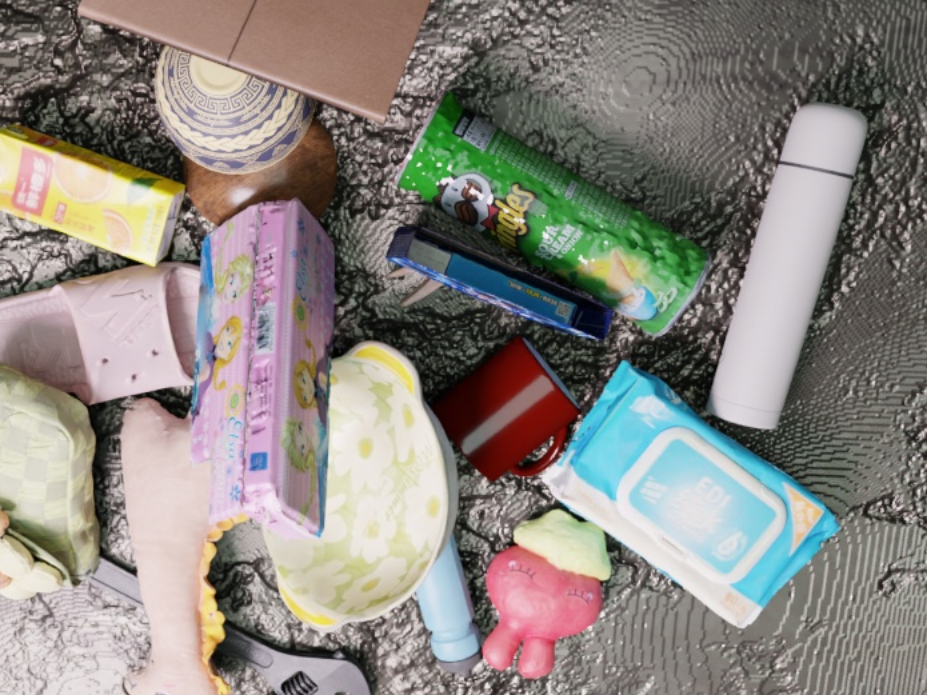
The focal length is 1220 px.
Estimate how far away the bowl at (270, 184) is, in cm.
88.4
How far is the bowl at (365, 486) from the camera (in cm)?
89.8
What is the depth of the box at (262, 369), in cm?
85.1
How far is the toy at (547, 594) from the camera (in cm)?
94.2
